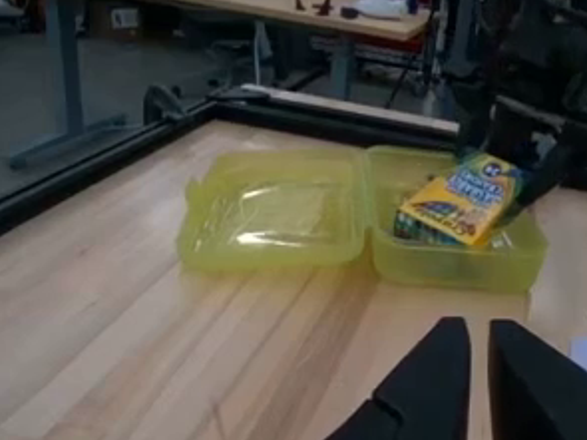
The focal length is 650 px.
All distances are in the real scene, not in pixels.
From pixel (462,409) to pixel (301,405) it is 31.6 cm.
Pixel (168,184) lies at roughly 64.2 cm from the camera.
From the camera's viewpoint, the closer of pixel (462,409) and pixel (263,140) is pixel (462,409).
Pixel (52,72) lies at roughly 299.5 cm from the camera.
Looking through the camera, pixel (301,405) is about 37.5 cm away.
